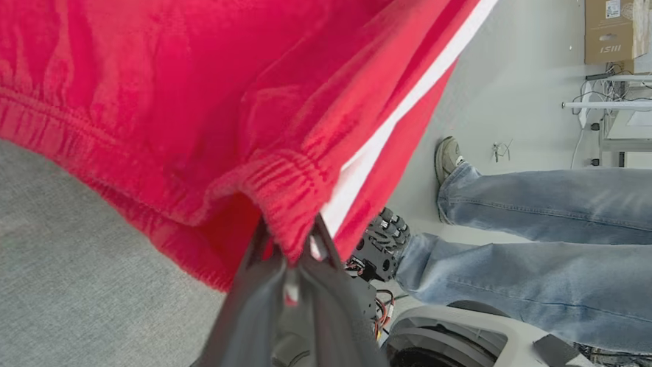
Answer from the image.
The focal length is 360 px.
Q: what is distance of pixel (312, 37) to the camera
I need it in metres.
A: 0.244 m
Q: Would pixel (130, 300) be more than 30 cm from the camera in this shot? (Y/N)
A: N
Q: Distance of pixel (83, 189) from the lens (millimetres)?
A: 156 mm
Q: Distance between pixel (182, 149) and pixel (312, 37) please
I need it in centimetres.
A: 12.3 cm
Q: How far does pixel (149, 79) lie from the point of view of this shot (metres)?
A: 0.166 m
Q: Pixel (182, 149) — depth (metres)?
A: 0.176 m
